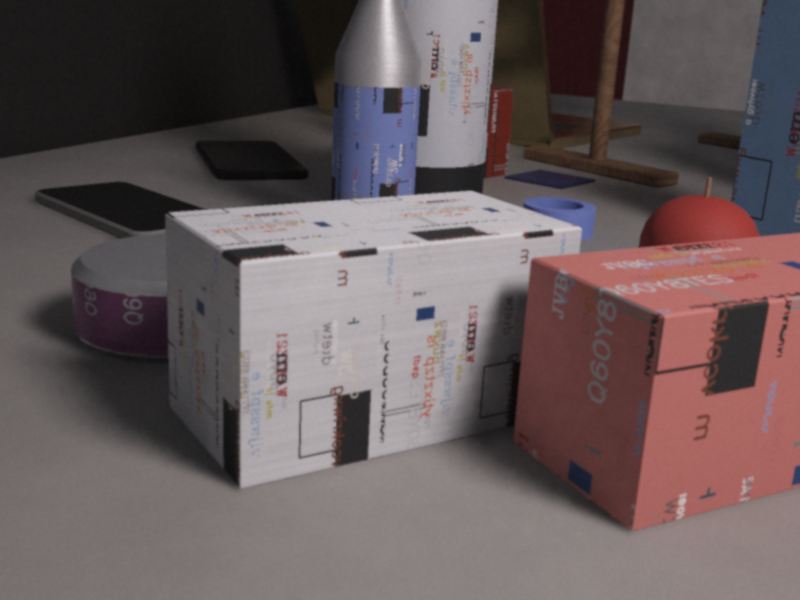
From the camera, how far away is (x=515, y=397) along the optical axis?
34.3 cm

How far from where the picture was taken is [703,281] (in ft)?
0.97

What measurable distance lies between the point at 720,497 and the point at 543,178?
0.56 meters

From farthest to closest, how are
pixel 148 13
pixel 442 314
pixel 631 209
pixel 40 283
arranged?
pixel 148 13 > pixel 631 209 > pixel 40 283 > pixel 442 314

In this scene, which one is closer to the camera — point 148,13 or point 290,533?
point 290,533

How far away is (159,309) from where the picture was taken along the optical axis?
377 millimetres

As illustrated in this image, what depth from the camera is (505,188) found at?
788mm

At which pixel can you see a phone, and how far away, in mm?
[249, 160], 806 mm

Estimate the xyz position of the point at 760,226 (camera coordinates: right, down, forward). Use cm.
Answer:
(23.1, -4.7, 61.2)

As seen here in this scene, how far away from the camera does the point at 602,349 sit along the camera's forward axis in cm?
28.5

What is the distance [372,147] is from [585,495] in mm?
319

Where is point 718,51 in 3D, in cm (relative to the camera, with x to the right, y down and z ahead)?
(69.8, -54.4, 208.8)

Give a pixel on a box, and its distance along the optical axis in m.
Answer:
[348, 326], 0.297 m

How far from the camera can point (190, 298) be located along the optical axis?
0.31 metres

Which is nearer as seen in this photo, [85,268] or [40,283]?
[85,268]

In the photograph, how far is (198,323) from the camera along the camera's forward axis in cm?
30.9

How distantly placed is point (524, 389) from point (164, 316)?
5.82 inches

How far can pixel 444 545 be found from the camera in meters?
0.27

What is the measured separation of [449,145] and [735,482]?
1.236 ft
